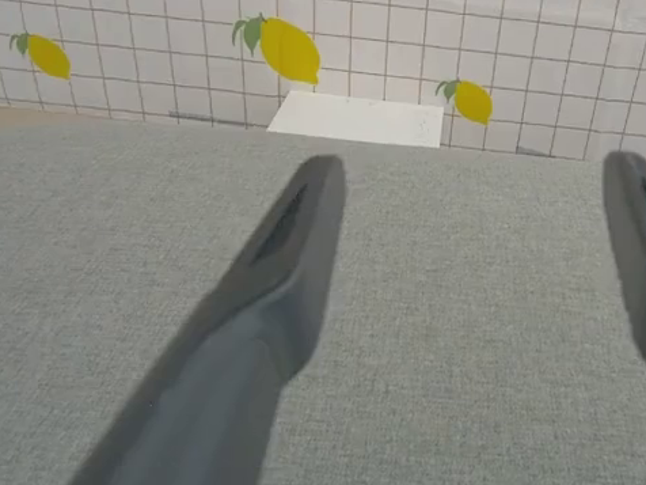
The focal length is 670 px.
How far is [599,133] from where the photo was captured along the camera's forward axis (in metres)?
0.89

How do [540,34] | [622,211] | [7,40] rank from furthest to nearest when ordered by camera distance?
[7,40] → [540,34] → [622,211]

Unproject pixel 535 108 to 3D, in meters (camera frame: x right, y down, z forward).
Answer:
(0.296, -0.187, 0.891)

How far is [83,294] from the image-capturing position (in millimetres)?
313

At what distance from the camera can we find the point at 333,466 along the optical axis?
9.37 inches

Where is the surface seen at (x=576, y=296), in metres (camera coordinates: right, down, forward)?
(0.114, 0.025, 0.295)

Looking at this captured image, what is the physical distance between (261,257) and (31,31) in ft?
3.32

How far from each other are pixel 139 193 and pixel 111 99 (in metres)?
0.70

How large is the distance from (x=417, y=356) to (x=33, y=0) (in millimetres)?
880

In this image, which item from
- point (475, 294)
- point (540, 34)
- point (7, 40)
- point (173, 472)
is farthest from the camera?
point (7, 40)

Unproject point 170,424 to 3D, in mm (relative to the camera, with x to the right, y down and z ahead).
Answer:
(-15, 18, 75)

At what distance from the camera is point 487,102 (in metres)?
0.90

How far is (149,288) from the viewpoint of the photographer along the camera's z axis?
312 millimetres

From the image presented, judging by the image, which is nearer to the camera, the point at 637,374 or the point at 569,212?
the point at 637,374

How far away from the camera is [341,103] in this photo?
0.93 meters

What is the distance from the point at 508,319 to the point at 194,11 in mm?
753

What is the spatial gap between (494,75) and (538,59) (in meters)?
0.06

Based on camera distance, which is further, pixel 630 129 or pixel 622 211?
pixel 630 129

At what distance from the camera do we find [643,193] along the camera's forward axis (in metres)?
0.10

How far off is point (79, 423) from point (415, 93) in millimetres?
739

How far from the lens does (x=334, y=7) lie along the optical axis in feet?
2.82

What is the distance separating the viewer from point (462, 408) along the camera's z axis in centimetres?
25.2

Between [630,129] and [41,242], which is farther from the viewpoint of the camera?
[630,129]
